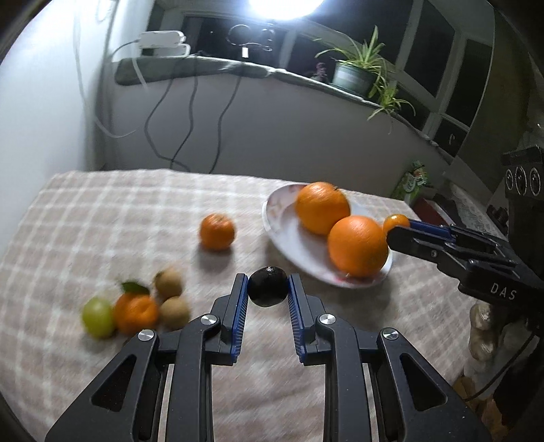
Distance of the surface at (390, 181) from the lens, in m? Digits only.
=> 0.826
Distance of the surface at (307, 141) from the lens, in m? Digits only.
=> 0.620
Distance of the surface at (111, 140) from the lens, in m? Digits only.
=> 0.450
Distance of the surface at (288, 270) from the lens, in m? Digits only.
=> 0.224
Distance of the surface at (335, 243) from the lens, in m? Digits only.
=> 0.208
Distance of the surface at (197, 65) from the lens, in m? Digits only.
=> 0.387
